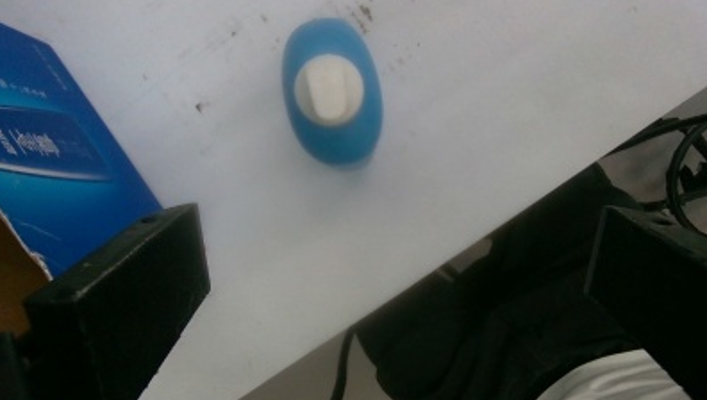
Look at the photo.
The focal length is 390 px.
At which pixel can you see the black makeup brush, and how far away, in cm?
I can't find the black makeup brush in this picture.

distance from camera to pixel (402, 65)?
Approximately 36.5cm

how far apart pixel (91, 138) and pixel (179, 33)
Approximately 12.5cm

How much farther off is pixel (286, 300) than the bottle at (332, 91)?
Approximately 20.6cm

